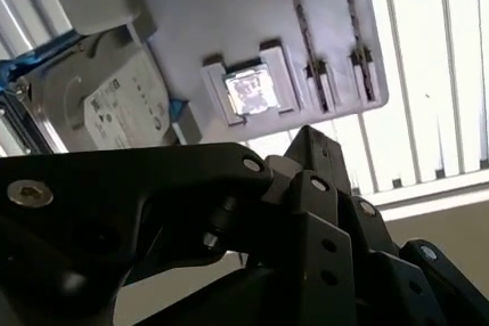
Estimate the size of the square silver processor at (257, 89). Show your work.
True size ≈ 3.7 cm
Opposite edges: (229, 98), (274, 85)
Apparent size = √((274 - 229)² + (98 - 85)²) = 47 px
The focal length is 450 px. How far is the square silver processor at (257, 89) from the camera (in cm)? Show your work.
Distance from the camera = focal length · true size / apparent size = 450 · 3.7 / 47 = 35.4 cm
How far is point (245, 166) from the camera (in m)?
0.11
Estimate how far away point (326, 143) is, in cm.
15.1
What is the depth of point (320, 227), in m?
0.10
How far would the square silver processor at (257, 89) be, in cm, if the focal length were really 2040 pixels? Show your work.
Distance from the camera = focal length · true size / apparent size = 2040 · 3.7 / 47 = 160.6 cm
